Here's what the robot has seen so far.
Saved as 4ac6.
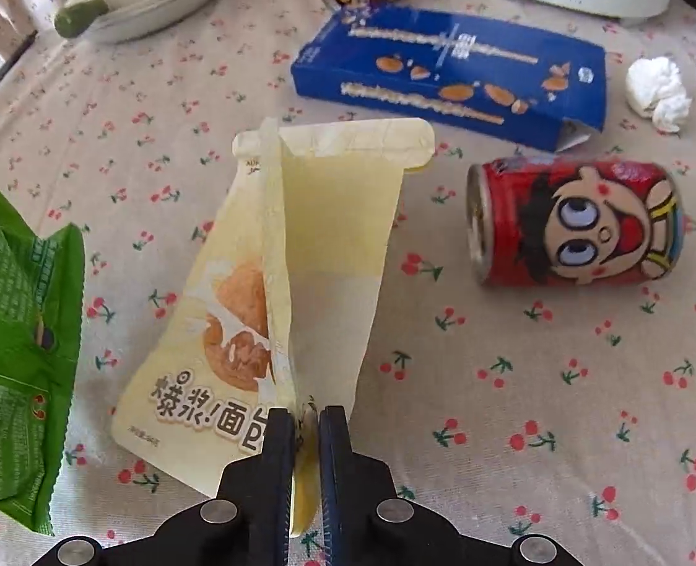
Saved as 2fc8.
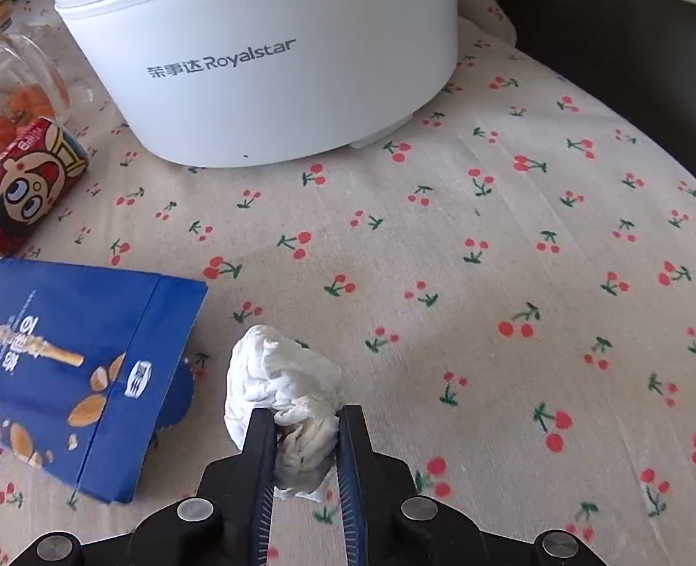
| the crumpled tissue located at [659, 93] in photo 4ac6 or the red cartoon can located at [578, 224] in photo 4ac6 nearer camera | the red cartoon can |
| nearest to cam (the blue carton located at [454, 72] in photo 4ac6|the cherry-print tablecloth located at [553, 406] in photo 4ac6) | the cherry-print tablecloth |
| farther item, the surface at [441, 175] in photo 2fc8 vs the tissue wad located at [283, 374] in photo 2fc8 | the surface at [441, 175] in photo 2fc8 |
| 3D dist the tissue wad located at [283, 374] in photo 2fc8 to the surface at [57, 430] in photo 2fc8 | 95 millimeters |
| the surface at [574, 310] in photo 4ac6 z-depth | 175 millimeters |
